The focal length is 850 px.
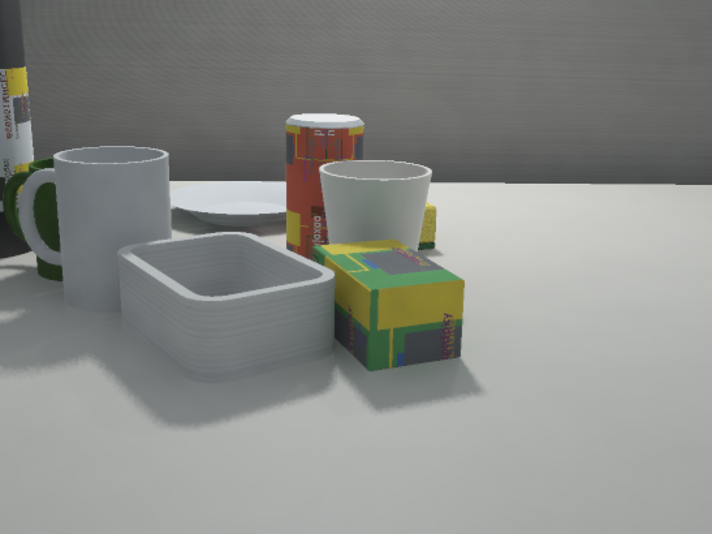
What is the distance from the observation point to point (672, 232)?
0.862 metres

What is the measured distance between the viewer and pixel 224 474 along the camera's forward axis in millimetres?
400

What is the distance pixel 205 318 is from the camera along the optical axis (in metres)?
0.485

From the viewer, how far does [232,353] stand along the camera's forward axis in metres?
0.494

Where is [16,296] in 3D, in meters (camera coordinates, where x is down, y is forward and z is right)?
(0.021, 0.640, -0.248)

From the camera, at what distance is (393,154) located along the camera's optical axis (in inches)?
45.69

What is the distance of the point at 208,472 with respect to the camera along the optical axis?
1.319 feet

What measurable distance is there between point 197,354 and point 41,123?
736 millimetres

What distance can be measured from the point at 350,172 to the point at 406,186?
81 mm

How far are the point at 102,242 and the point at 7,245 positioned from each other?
0.597 feet

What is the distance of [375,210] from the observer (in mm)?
620

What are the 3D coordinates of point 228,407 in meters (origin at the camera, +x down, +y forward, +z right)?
(0.076, 0.467, -0.069)

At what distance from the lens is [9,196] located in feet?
2.321

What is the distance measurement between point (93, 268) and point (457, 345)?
0.850 ft

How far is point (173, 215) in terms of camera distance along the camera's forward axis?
892 mm

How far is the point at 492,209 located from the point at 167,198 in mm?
441

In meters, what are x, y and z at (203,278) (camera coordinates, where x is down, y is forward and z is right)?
(0.008, 0.623, -0.110)
